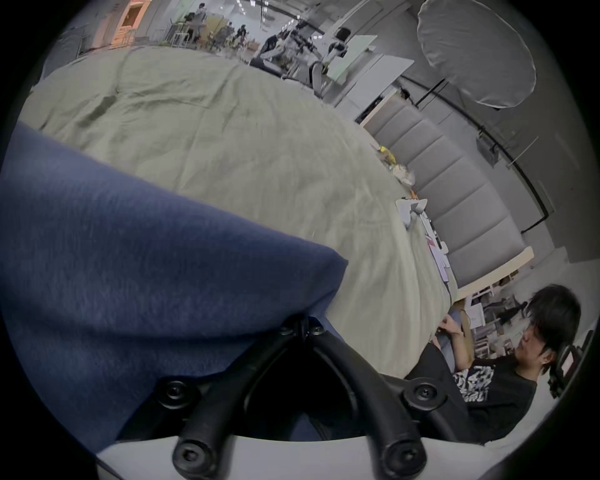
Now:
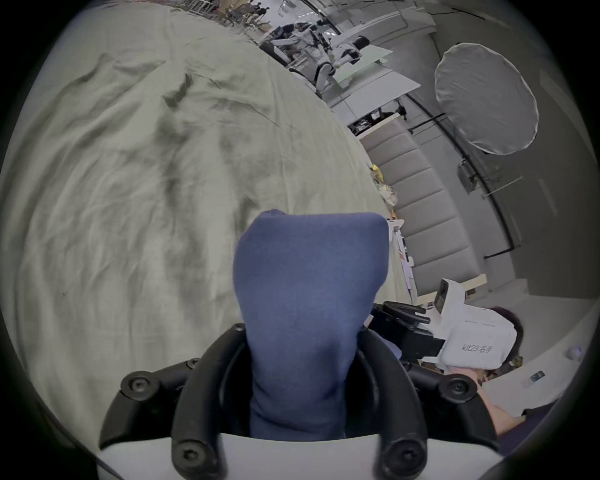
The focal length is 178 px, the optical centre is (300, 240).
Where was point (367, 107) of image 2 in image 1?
[369, 96]
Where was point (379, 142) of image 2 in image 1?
[383, 123]
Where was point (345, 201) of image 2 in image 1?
[317, 172]
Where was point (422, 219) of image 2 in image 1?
[448, 195]
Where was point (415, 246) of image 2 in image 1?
[447, 228]
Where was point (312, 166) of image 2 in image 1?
[254, 137]
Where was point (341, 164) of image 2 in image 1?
[321, 139]
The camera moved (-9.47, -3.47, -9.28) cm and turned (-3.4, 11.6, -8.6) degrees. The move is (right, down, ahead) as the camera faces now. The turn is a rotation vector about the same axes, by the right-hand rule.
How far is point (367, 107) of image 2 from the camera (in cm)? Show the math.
Match in image 1: (369, 96)
Lens distortion: too large to triangulate
Estimated depth ~ 216.8 cm
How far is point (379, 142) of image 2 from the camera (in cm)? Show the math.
Match in image 1: (383, 123)
Lens distortion: too large to triangulate
Estimated depth ~ 101.5 cm
